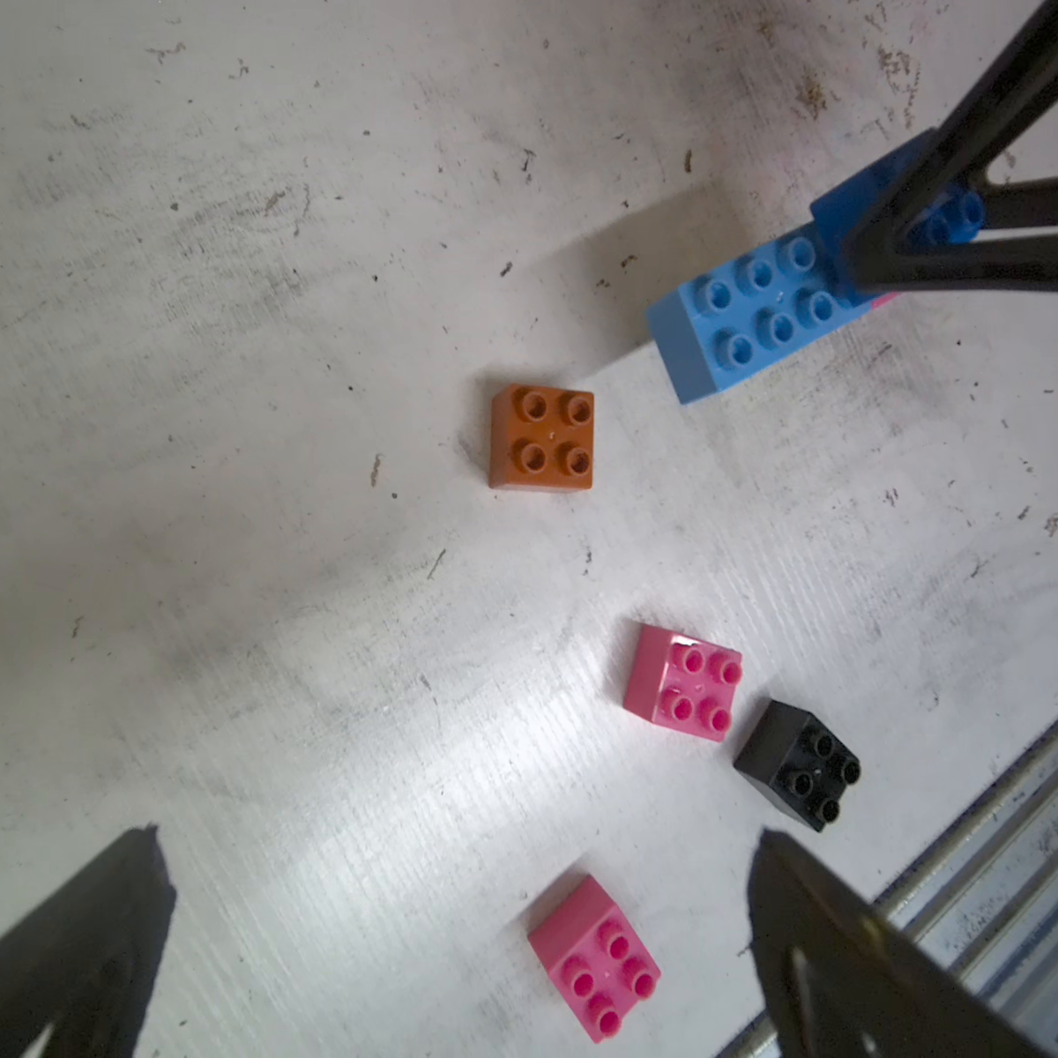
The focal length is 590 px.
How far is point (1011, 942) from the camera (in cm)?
26.8
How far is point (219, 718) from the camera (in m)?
0.189
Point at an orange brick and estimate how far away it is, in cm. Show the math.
Location: (545, 439)
Opposite edges: (490, 435), (593, 440)
Size in the image = sqrt((593 - 490)^2 + (440 - 435)^2) = 103 px
Real size ≈ 3.5 cm
Distance = focal length * real size / size in the image = 590 * 3.5 / 103 = 20.0 cm
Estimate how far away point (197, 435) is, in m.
0.189
